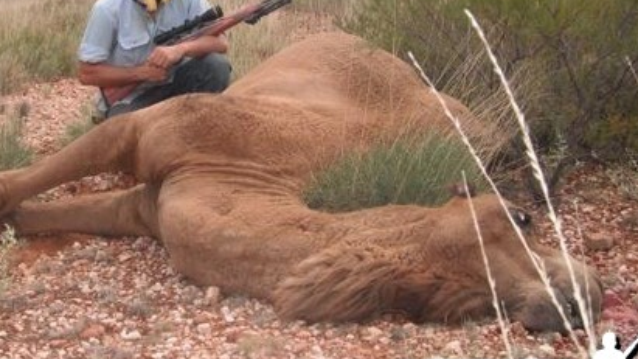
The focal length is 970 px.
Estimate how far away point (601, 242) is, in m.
4.92
